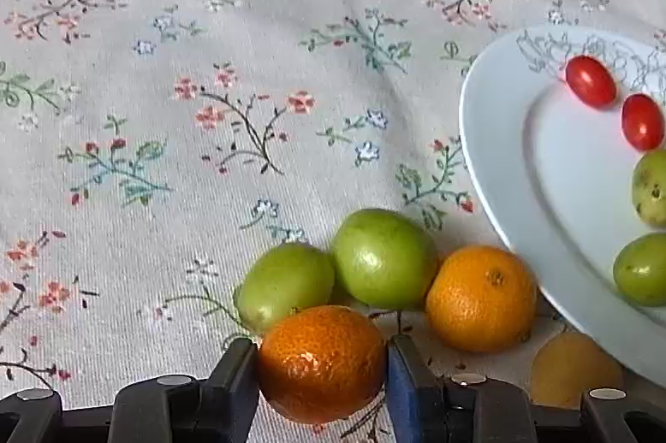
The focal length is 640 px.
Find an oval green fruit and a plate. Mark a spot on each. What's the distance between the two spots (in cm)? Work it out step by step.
Oval green fruit: at (294, 278), depth ≈ 18.0 cm
Plate: at (550, 162), depth ≈ 24.9 cm
Difference across the image ≈ 10.7 cm
Depth difference = 24.9 − 18.0 = 6.9 cm
Total distance = √(difference across the image² + depth difference²) = √(10.7² + 6.9²) = 12.7 cm
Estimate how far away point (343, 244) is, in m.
0.191
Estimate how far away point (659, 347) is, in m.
0.190
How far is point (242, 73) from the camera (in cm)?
25.8
